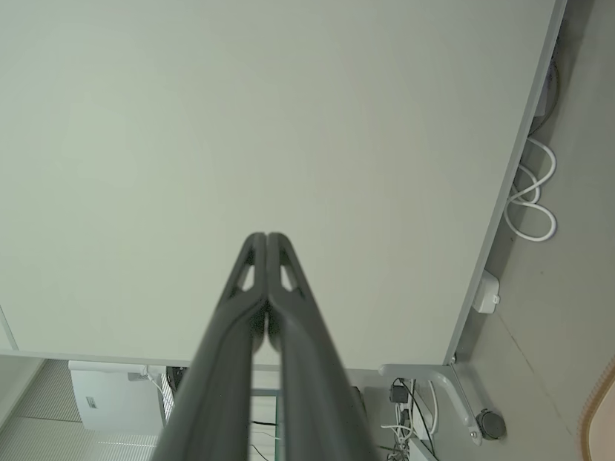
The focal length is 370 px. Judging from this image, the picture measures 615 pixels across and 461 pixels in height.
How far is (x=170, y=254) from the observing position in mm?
797

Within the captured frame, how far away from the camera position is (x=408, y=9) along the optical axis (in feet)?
1.954

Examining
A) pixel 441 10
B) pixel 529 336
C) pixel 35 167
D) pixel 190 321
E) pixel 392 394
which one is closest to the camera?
pixel 441 10

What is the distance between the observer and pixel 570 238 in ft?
2.257

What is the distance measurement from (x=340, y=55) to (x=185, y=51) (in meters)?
0.266

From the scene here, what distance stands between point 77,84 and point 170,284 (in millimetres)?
467

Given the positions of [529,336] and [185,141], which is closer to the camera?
[185,141]

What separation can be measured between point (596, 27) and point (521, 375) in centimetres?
67.9

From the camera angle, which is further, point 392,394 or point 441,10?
point 392,394

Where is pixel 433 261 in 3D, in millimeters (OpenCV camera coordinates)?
(279, 69, 844)

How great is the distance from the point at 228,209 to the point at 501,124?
548mm

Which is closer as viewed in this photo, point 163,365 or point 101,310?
point 101,310

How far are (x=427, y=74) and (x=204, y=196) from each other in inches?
18.74

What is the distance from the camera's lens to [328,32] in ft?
1.980

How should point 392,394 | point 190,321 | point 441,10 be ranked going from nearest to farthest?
point 441,10
point 190,321
point 392,394

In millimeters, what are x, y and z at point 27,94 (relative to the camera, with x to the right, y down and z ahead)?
(-515, -252, 605)

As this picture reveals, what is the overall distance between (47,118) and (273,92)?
43.0cm

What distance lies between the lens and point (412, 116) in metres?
0.682

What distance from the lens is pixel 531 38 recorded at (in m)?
0.630

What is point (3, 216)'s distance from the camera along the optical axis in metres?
0.722

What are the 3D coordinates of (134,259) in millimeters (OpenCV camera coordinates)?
(-398, 68, 798)

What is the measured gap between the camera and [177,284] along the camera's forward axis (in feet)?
2.750

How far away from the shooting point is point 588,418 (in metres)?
0.442
